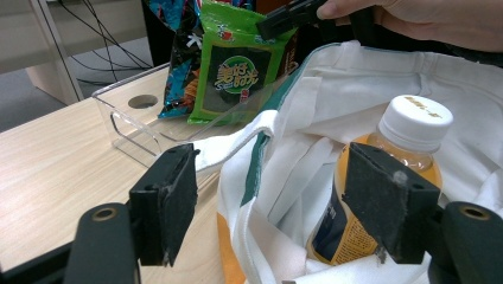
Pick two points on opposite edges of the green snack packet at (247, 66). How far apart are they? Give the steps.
Real span ≈ 10.2 cm
Edge pixels: (201, 62), (278, 70)
Apparent span = sqrt((278 - 201)^2 + (70 - 62)^2) = 77 px
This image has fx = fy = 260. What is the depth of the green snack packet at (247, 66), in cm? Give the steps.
Depth = focal length * real span / apparent span = 260 * 10.2 / 77 = 34.4 cm
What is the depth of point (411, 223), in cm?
6.9
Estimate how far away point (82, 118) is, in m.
0.397
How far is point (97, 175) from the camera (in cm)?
30.6
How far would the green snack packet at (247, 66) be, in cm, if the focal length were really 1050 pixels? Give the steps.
Depth = focal length * real span / apparent span = 1050 * 10.2 / 77 = 139.1 cm
